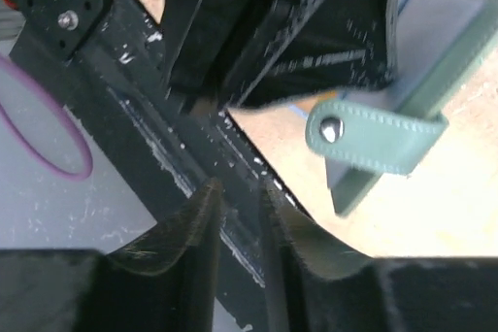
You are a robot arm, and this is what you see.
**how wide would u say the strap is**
0.021m

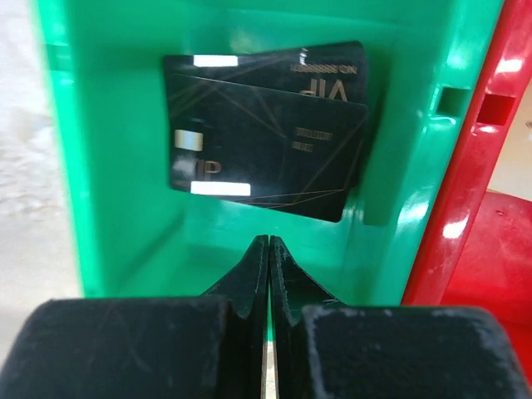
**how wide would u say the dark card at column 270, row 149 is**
0.052m

